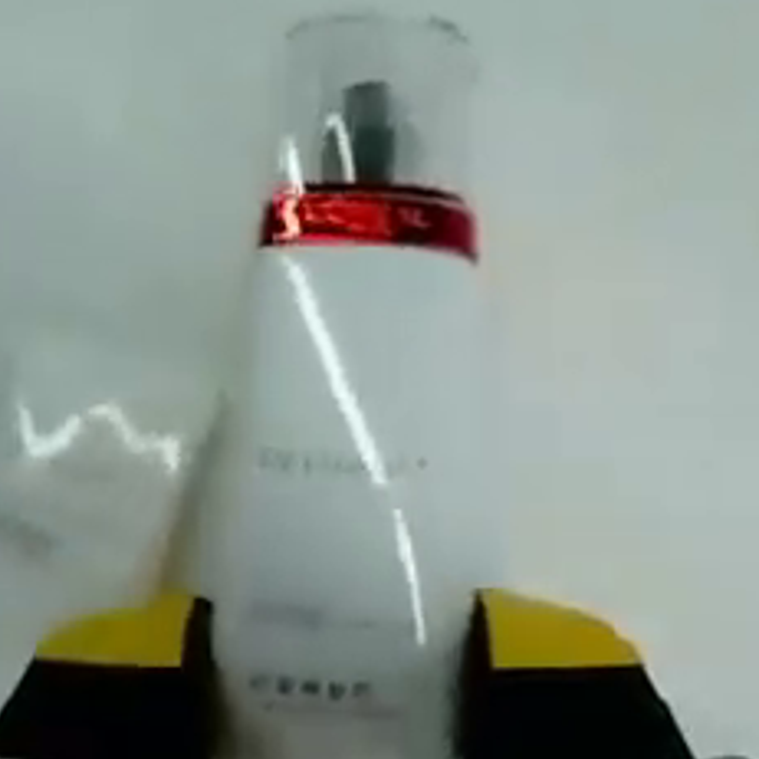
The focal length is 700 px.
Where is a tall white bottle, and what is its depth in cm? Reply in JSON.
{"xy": [353, 540], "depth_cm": 9.3}
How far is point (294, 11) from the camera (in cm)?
18.2
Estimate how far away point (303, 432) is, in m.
0.100
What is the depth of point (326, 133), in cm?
12.6
